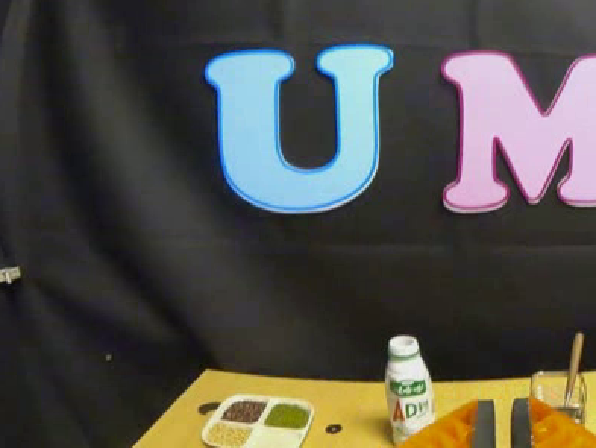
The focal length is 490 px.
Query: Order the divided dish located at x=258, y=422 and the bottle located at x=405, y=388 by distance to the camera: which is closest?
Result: the bottle
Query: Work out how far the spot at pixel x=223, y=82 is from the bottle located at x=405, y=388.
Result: 62.8 cm
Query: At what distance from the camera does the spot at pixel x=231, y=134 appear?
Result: 84.9 cm
